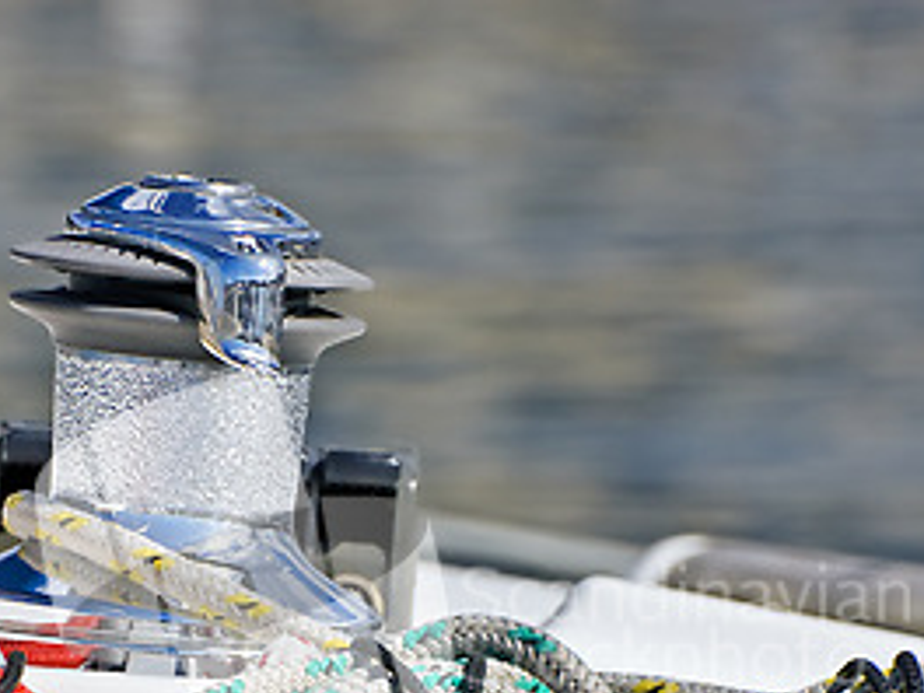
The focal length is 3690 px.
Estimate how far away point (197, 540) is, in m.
1.30
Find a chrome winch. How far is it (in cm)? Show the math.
Location: (169, 435)
Opposite edges: (131, 666), (211, 183)
Apparent size = sqrt((211 - 131)**2 + (666 - 183)**2) = 490 px
Physical size ~ 17.2 cm
Distance = focal length * physical size / apparent size = 3690 * 17.2 / 490 = 129.5 cm
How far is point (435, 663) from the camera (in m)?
1.23
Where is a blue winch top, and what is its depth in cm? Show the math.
Location: (190, 274)
Opposite edges: (15, 253), (365, 288)
Apparent size = sqrt((365 - 15)**2 + (288 - 253)**2) = 352 px
Physical size ~ 12.2 cm
Distance = focal length * physical size / apparent size = 3690 * 12.2 / 352 = 127.9 cm
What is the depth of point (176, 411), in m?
1.30
